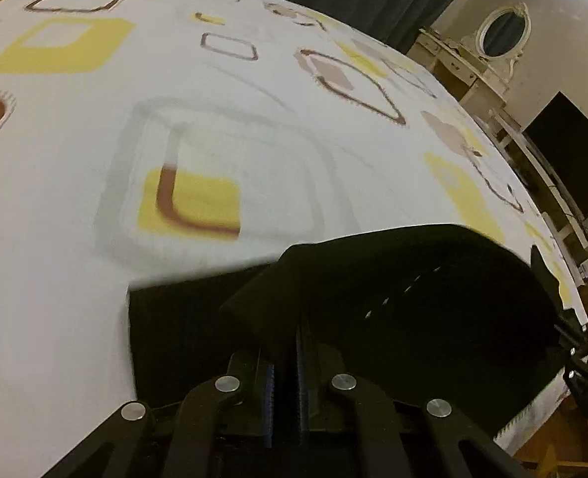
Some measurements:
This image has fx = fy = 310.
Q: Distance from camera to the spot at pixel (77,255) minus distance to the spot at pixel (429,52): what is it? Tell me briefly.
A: Around -2255 mm, I think.
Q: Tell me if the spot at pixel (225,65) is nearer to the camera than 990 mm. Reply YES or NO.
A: YES
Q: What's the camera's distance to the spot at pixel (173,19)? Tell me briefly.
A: About 472 mm.
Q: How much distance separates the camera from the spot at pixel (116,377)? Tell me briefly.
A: Roughly 139 mm from the viewpoint.
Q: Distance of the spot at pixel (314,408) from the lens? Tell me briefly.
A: Close to 61 mm.
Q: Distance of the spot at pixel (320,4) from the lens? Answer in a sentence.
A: I'd say 2254 mm.
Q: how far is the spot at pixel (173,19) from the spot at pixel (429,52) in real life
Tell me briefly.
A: Estimated: 2911 mm.
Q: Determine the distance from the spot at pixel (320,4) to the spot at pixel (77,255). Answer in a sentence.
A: I get 3092 mm.
